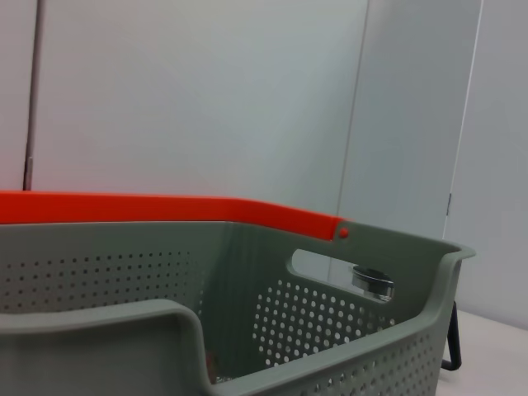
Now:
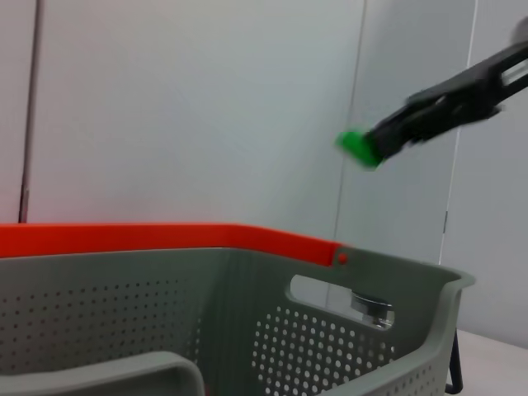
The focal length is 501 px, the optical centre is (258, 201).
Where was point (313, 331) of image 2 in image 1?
[313, 304]
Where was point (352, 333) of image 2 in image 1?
[352, 306]
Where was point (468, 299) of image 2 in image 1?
[469, 280]
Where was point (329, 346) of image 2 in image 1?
[329, 318]
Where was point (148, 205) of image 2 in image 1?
[152, 177]
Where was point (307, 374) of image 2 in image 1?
[306, 346]
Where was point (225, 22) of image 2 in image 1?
out of view
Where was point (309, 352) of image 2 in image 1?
[309, 325]
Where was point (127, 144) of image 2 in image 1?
[130, 116]
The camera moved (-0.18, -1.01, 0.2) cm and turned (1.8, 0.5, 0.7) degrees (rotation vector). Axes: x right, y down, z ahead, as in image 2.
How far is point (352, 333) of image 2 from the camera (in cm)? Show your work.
In image 1: (352, 306)
Lens distortion: small
Without the rotation = (352, 306) rotated by (-1.8, -0.5, -0.7) degrees = (350, 321)
Disparity in y = 321 − 333 = -12 px
Pixels from centre = 321 − 201 = 120 px
Depth = (focal length × move down − pixels from centre × move ahead) ÷ disparity = (501 × (-1.01) − 120 × 0.2) ÷ (-12) = (-506.01 − 24) ÷ (-12) = -530.01 ÷ (-12) = 44.2 cm
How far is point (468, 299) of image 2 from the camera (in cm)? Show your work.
In image 1: (469, 280)
Lens distortion: small
Without the rotation = (469, 280) rotated by (-1.8, -0.5, -0.7) degrees = (466, 293)
Disparity in y = 293 − 299 = -6 px, too small to triangulate
Depth ≈ 93.0 cm
